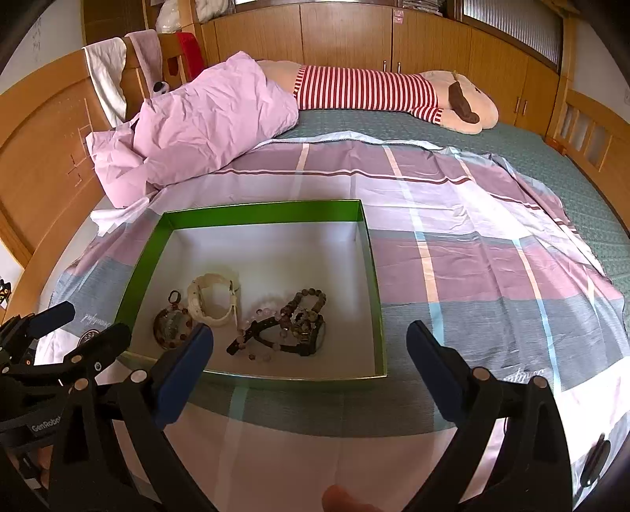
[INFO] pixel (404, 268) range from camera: 0.307 meters
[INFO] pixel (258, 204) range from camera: 0.294 meters
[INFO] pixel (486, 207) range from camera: 0.364 meters
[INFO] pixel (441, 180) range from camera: 0.435 meters
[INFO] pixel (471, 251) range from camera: 0.315 meters
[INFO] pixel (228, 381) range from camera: 0.192 meters
